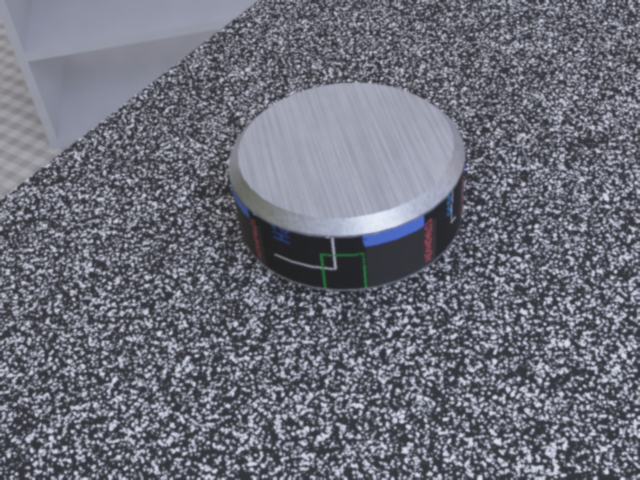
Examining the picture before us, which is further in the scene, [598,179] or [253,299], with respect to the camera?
[598,179]

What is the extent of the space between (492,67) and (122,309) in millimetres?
202

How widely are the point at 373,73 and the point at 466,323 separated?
0.507ft

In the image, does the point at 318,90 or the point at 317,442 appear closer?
the point at 317,442

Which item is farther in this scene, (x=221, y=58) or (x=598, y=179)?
(x=221, y=58)

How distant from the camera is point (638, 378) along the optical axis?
0.265 meters

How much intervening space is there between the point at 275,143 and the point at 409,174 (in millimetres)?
52

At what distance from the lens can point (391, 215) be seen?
0.913 ft

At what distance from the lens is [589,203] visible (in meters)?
0.323

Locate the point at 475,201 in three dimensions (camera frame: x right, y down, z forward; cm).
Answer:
(6.0, -1.5, 32.9)

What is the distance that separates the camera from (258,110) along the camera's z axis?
384 mm

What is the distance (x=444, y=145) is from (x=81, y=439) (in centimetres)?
15.5

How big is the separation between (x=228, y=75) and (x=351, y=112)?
10.9 centimetres

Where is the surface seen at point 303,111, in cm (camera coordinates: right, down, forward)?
(-0.6, -4.8, 32.1)

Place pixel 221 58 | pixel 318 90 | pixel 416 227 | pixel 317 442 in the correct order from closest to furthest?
pixel 317 442 → pixel 416 227 → pixel 318 90 → pixel 221 58

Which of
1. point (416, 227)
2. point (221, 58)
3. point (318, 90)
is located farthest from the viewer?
point (221, 58)

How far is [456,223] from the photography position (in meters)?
0.306

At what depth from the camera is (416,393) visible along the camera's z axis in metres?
0.268

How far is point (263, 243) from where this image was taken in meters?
0.297

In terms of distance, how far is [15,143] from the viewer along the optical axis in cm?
156.8

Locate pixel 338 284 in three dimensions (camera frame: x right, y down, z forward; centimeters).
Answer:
(0.6, 1.5, 29.4)

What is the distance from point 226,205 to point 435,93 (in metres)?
0.111

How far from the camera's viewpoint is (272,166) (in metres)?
0.299
